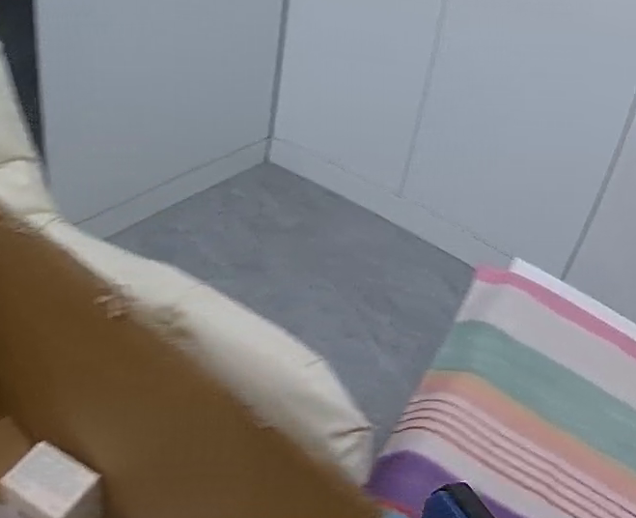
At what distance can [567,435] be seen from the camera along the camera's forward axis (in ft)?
1.59

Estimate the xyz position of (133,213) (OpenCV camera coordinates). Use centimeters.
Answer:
(-43.6, -11.4, 136.7)

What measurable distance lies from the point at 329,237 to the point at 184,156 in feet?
1.35

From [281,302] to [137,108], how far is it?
522mm

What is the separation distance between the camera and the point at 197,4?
122.1 centimetres

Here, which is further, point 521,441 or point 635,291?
point 635,291

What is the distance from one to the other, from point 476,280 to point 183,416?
47.8 centimetres

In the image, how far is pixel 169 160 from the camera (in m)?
1.39

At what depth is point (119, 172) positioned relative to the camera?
1.26 m

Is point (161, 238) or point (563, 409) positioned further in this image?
point (161, 238)

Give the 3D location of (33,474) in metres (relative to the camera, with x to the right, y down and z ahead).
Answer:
(-0.179, 0.139, 0.332)

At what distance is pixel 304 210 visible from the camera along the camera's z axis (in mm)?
1567

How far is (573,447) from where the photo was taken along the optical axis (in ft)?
1.55

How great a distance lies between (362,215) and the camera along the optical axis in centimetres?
160.3

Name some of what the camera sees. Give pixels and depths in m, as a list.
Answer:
- cardboard box [137, 381]: 0.269 m

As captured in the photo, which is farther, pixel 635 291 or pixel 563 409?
pixel 635 291

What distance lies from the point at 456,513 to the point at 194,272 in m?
1.22

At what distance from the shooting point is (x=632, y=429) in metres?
0.51
